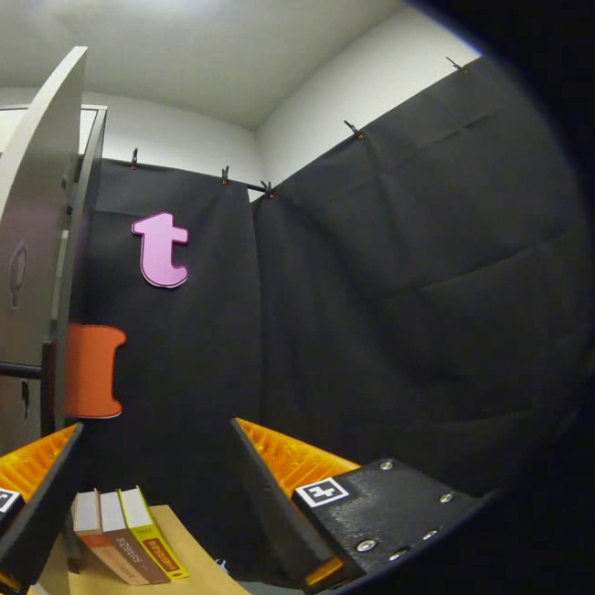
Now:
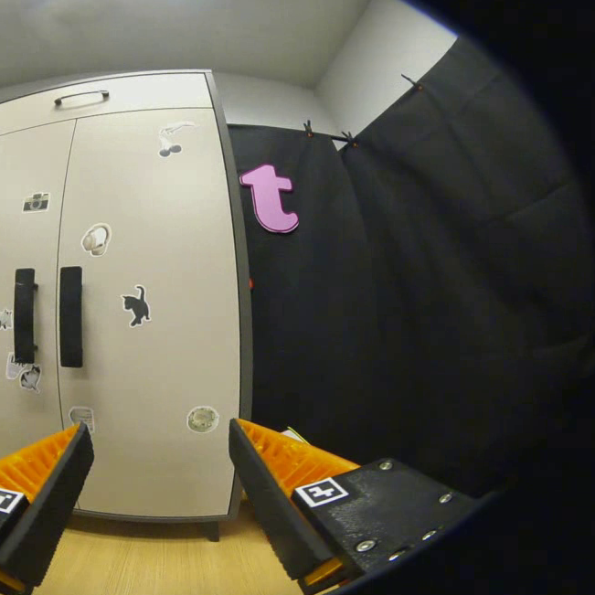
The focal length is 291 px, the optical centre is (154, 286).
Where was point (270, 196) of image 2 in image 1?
[161, 248]
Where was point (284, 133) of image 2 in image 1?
[197, 179]
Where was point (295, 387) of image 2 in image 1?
[165, 448]
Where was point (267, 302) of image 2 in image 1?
[138, 361]
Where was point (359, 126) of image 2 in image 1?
[282, 176]
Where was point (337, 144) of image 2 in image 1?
[252, 195]
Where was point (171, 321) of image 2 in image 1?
out of view
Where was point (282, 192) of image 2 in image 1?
[176, 244]
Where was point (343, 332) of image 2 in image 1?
[222, 396]
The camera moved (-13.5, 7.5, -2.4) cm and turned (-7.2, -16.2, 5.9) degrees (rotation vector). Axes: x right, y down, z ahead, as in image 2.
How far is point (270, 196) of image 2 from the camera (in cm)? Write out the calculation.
Match in image 1: (161, 248)
Lens distortion: too large to triangulate
Depth by eye ~ 88.1 cm
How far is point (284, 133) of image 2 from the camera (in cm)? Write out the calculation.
Match in image 1: (197, 179)
Lens distortion: too large to triangulate
Depth by eye ~ 93.6 cm
